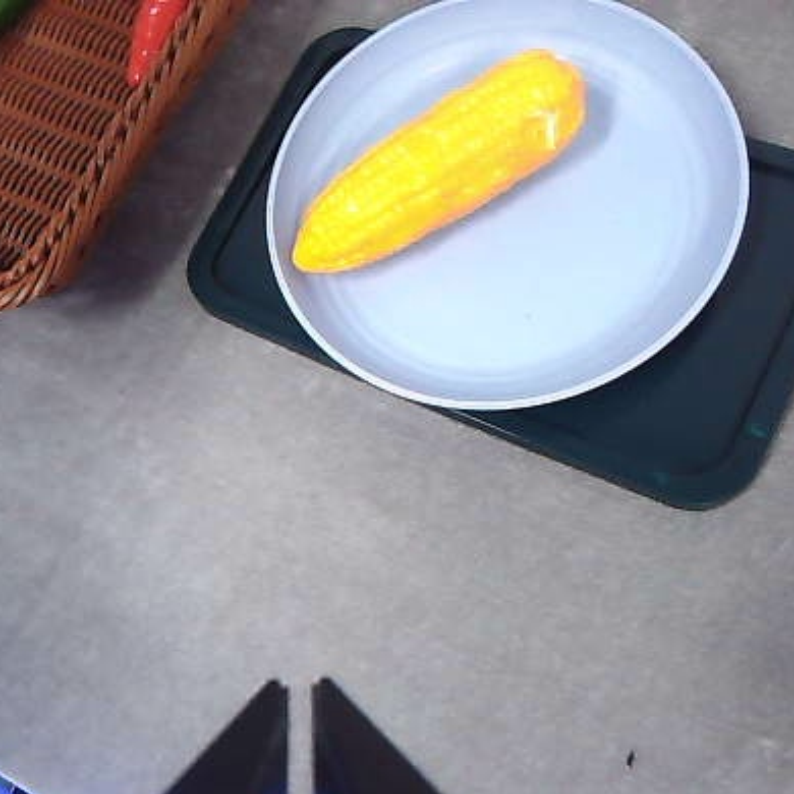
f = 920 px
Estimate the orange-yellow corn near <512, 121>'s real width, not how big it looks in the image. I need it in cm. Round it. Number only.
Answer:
4
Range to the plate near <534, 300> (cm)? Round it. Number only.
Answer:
40
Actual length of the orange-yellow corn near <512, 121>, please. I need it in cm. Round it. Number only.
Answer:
14
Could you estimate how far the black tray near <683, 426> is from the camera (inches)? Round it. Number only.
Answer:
15
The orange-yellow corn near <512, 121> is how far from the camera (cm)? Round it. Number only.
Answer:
38
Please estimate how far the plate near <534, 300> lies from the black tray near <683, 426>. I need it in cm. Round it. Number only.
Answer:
8
